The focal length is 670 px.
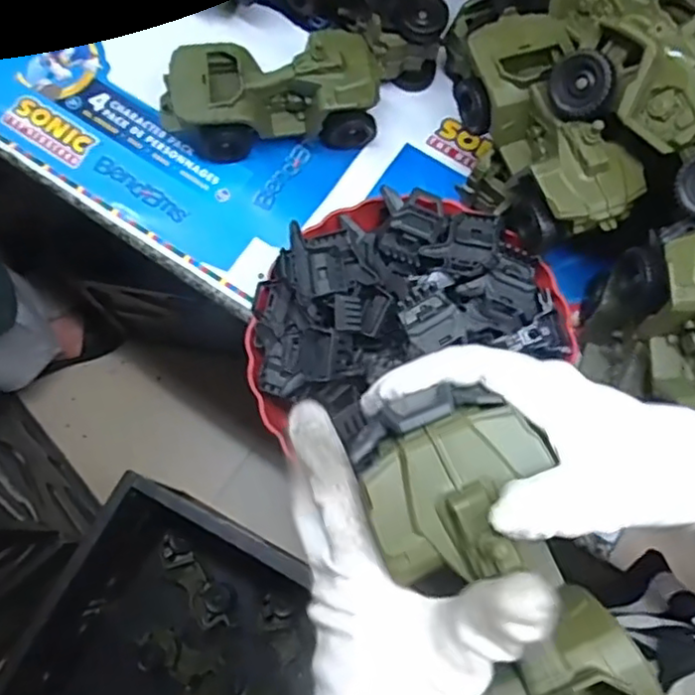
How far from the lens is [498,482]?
0.27 meters

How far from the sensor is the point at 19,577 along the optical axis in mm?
852

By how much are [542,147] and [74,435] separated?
1029 millimetres

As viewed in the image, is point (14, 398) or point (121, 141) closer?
point (121, 141)

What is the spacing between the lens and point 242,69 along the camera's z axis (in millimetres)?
559

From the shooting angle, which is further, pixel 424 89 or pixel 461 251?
pixel 424 89

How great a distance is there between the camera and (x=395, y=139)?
2.035 feet

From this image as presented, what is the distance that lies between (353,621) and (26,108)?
571mm

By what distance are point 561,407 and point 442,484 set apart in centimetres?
6.7

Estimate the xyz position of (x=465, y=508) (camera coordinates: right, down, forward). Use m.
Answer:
(0.046, 0.062, 0.258)

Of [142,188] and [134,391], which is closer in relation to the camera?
[142,188]

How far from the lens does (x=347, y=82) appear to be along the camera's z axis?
55.2cm

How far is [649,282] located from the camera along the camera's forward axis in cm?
44.5

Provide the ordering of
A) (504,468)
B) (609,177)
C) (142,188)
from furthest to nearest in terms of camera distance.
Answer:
(142,188) → (609,177) → (504,468)

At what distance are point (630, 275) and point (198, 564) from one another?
0.87m

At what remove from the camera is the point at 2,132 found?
24.19 inches

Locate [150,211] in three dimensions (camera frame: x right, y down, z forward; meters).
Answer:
(-0.176, -0.121, 0.596)

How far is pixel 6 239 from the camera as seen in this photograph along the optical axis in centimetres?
113.8

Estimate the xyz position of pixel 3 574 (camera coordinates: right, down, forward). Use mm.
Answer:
(-436, 288, 845)

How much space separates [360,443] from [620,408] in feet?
0.39

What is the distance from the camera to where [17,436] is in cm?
106.6

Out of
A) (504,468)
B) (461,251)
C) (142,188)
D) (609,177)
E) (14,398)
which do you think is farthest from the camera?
(14,398)

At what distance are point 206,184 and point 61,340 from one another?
74.9 cm
